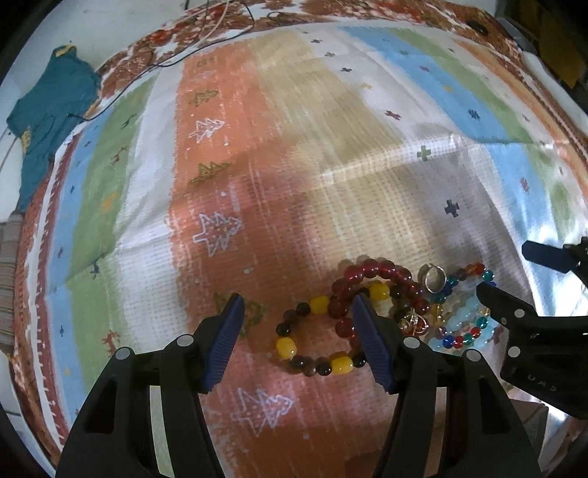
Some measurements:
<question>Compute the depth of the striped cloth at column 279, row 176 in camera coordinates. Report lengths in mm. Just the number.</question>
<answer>180</answer>
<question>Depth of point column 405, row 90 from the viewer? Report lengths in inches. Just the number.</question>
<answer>8.2</answer>
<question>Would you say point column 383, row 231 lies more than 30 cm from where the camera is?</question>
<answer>No</answer>
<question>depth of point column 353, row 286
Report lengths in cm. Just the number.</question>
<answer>14.3</answer>
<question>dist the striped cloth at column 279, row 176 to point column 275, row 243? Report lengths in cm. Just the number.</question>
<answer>5.7</answer>
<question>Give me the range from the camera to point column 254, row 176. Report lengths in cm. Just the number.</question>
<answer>18.1</answer>
